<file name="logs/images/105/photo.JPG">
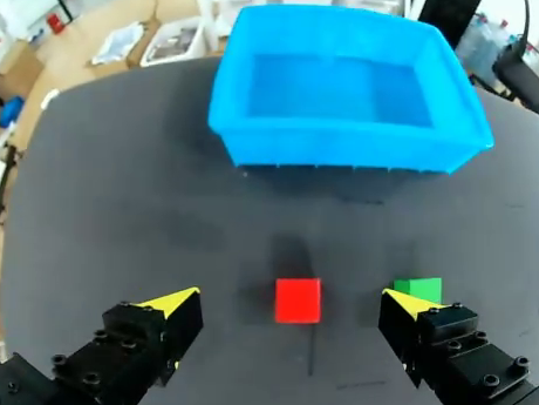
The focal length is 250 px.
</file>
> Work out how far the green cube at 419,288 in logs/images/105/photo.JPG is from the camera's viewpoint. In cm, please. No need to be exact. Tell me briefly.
Around 15 centimetres.
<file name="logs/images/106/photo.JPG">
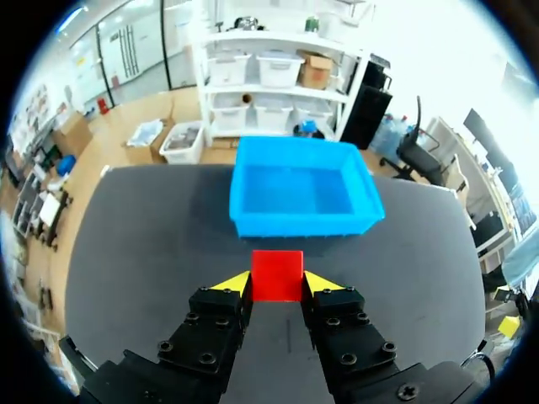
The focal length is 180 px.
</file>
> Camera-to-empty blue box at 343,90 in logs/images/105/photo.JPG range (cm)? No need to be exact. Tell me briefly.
Looks like 24 centimetres.
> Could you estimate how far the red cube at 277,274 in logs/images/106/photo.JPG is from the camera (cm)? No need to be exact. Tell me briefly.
11 centimetres.
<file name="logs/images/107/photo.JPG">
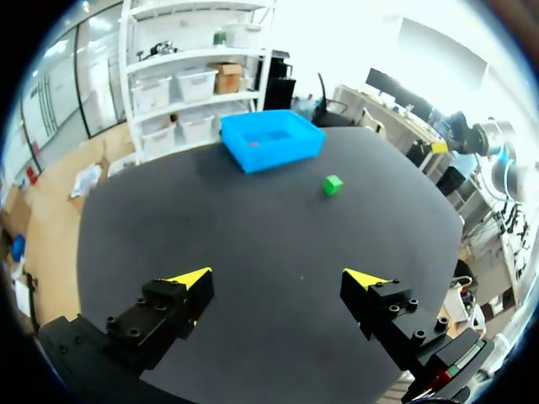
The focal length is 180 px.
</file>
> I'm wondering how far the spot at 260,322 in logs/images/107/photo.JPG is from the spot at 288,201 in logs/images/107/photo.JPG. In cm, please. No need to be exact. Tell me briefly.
Close to 23 centimetres.
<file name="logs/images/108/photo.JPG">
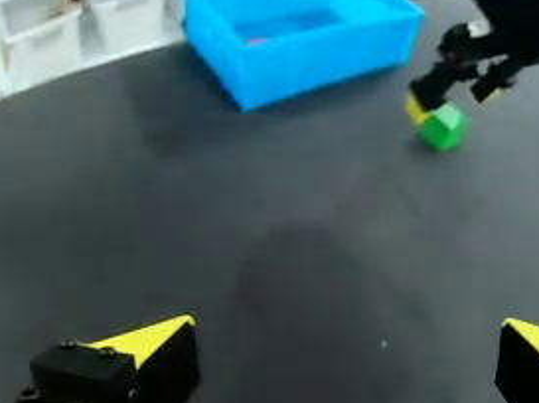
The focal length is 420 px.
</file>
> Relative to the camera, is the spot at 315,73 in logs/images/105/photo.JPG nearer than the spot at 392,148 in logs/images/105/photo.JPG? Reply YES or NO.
NO
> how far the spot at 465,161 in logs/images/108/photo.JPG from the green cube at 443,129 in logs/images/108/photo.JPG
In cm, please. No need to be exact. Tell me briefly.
About 4 centimetres, straight-line.
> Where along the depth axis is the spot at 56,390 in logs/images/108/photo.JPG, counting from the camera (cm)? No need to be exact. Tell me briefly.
Maybe 7 centimetres.
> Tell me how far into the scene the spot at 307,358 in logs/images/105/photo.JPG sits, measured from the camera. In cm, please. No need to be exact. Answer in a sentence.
I'd estimate 17 centimetres.
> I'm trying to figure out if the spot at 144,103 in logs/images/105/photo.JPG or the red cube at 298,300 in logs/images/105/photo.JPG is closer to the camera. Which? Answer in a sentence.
The red cube at 298,300 in logs/images/105/photo.JPG sits closer.
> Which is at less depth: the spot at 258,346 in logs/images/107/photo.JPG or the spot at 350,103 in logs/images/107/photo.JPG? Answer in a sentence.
I'd say the spot at 258,346 in logs/images/107/photo.JPG.
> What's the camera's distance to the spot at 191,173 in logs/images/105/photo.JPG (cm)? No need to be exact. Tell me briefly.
About 23 centimetres from the camera.
